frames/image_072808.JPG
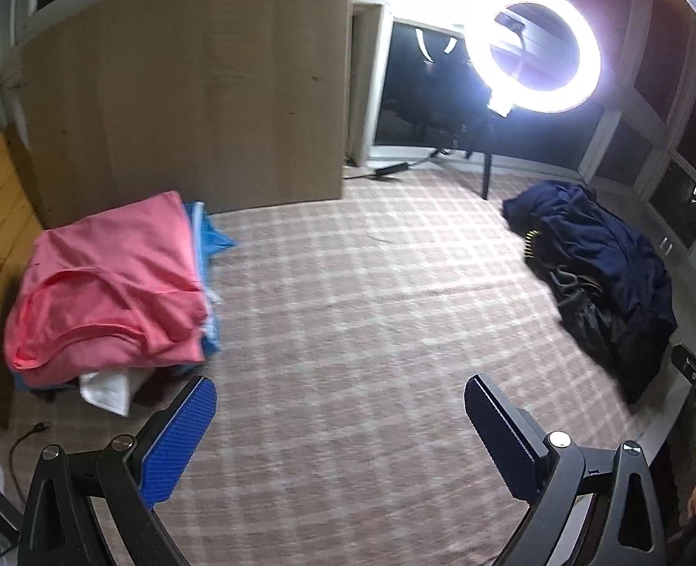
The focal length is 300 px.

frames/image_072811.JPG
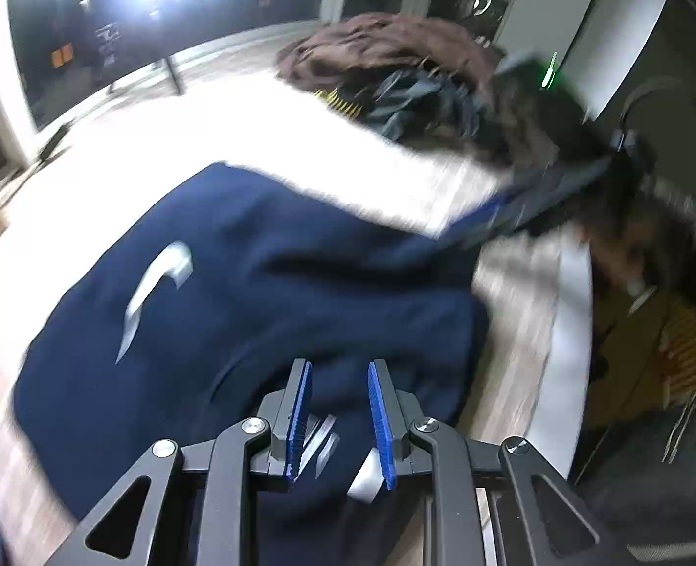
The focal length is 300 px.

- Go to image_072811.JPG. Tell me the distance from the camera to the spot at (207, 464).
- Approx. 0.060 m.
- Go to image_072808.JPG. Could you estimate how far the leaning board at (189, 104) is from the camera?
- Approx. 0.383 m.
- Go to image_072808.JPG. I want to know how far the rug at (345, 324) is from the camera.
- Approx. 0.359 m.
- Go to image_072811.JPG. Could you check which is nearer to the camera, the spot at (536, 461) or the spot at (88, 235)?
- The spot at (536, 461).
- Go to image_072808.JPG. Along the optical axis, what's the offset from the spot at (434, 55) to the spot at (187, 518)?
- Approx. -0.256 m.
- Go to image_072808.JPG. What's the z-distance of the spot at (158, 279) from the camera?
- Approx. 0.269 m.
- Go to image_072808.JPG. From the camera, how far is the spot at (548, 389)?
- Approx. 0.319 m.
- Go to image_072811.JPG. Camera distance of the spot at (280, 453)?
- Approx. 0.067 m.
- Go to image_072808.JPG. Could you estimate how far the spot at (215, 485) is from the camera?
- Approx. 0.223 m.
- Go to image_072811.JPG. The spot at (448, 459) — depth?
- Approx. 0.061 m.
